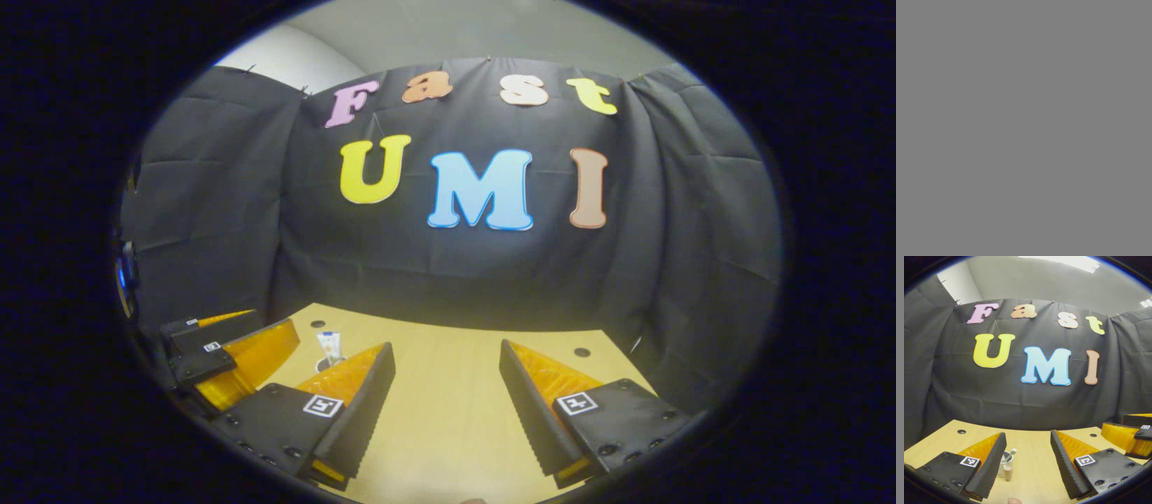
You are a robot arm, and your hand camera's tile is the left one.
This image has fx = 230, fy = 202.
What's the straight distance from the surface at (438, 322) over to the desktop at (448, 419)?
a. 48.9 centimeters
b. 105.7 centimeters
a.
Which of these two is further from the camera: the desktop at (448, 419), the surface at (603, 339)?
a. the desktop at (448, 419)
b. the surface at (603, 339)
b.
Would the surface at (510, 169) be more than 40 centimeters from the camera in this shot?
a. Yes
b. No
a.
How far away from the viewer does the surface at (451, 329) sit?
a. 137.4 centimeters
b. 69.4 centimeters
b.
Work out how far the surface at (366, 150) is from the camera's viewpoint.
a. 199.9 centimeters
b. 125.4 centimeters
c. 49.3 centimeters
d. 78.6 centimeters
d.
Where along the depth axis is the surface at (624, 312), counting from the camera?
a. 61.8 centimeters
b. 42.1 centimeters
a.
